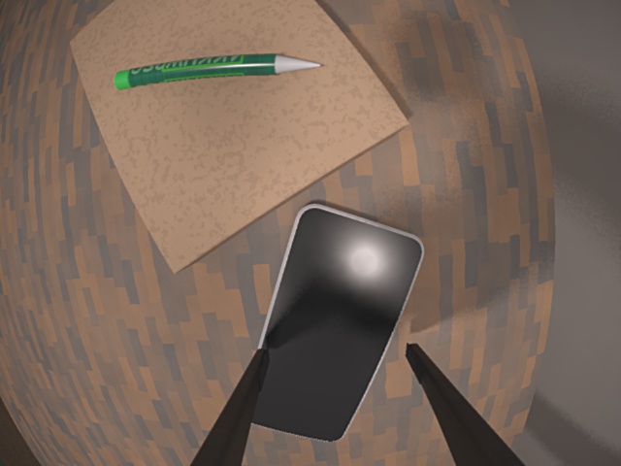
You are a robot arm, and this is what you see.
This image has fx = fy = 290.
**Question:** Which is farther away in this picture, the box at (227, 125) or the phone at (332, 319)?
**Answer:** phone

**Question:** Let me know whether the point at (276, 315) is farther from the camera than 0.41 m.
**Answer:** Nope.

**Question:** depth from camera for the pen at (210, 69)
Report lengths in metres.
**Answer:** 0.118

**Question:** In this picture, how far from the camera is the point at (416, 316) in metres?
**Answer:** 0.173

**Question:** From this vantage point, how far off is the point at (84, 163) in metres?
**Answer:** 0.166

**Question:** I want to know how far the point at (376, 357) is from the camera. Report lengths in metres.
**Answer:** 0.168

**Question:** Give an estimate of the distance between the point at (416, 316) and the box at (227, 125). Report lengths in metres.
**Answer:** 0.156

**Question:** Where along the depth axis is the point at (473, 271), counting from the camera in metres?
**Answer:** 0.170

